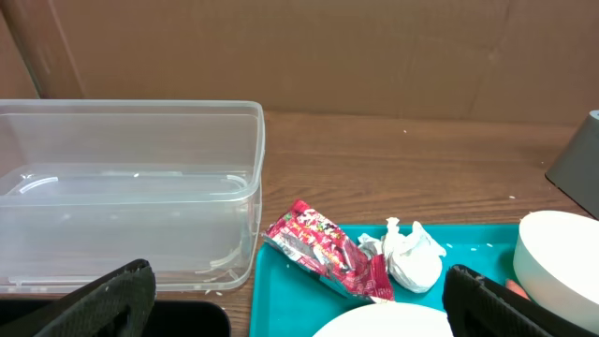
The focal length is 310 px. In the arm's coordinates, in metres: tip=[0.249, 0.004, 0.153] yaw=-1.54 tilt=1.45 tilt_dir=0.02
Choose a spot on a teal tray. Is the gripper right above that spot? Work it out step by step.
Teal tray: at (296, 304)
Where the gripper would land: below the image
Error right in the image: about 0.007 m
Error up in the image: about 0.095 m
Image right, in the arm's axes = (cos(yaw), sin(yaw)) = (cos(-1.54), sin(-1.54)) = (0.031, -1.000)
Image up, in the arm's axes = (-sin(yaw), cos(yaw)) = (1.000, 0.031)
Move = error right * image right + error up * image up = 0.007 * (0.031, -1.000) + 0.095 * (1.000, 0.031) = (0.095, -0.004) m
Goal = tip + move = (0.249, 0.004) + (0.095, -0.004) = (0.344, 0.000) m
Length of the move = sqrt(0.095^2 + (-0.004)^2) = 0.095 m
Lined up (within 0.02 m)? 0.095 >= 0.02, so no
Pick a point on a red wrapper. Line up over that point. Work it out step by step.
Red wrapper: at (304, 234)
Where the gripper would land: below the image
Error right in the image: about 0.013 m
Error up in the image: about 0.154 m
Image right, in the arm's axes = (cos(yaw), sin(yaw)) = (cos(-1.54), sin(-1.54)) = (0.031, -1.000)
Image up, in the arm's axes = (-sin(yaw), cos(yaw)) = (1.000, 0.031)
Move = error right * image right + error up * image up = 0.013 * (0.031, -1.000) + 0.154 * (1.000, 0.031) = (0.154, -0.008) m
Goal = tip + move = (0.249, 0.004) + (0.154, -0.008) = (0.403, -0.004) m
Length of the move = sqrt(0.154^2 + (-0.008)^2) = 0.154 m
Lined up before the move (within 0.02 m)? 0.154 >= 0.02, so no
